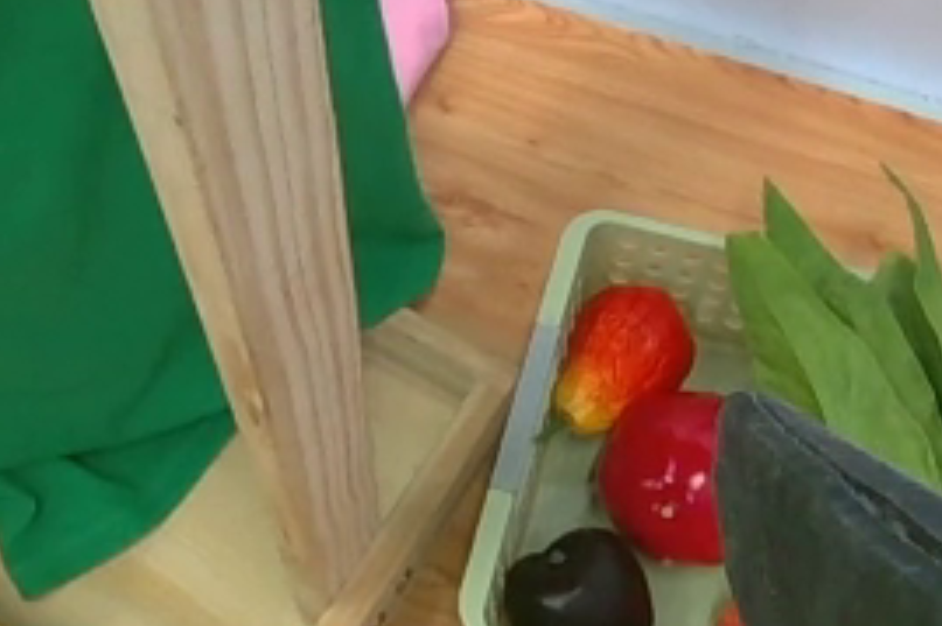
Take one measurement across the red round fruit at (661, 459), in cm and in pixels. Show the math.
Actual size ≈ 7.2 cm
Edges: (661, 393), (661, 557)
Apparent size = 557 - 393 = 164 px
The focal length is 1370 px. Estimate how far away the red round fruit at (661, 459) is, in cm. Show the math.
Distance from the camera = focal length · actual size / apparent size = 1370 · 7.2 / 164 = 60.1 cm
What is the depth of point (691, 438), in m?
0.588
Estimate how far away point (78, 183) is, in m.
0.445
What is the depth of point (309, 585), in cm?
54.9
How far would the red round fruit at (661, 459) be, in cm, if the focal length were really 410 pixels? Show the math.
Distance from the camera = focal length · actual size / apparent size = 410 · 7.2 / 164 = 18.0 cm
